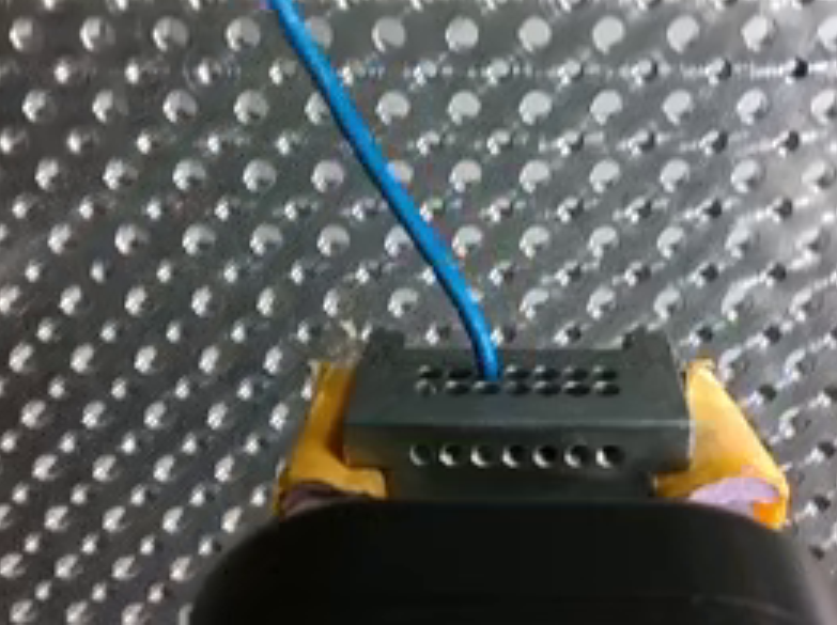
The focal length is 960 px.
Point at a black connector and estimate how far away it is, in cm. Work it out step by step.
Pixel: (514, 411)
Endpoints: (344, 414), (687, 418)
Apparent size = sqrt((687 - 344)**2 + (418 - 414)**2) = 343 px
Actual size ~ 4.1 cm
Distance from the camera = focal length * actual size / apparent size = 960 * 4.1 / 343 = 11.5 cm
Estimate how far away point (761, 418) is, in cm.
30.3
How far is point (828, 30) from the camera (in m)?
0.259
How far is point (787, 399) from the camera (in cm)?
30.0
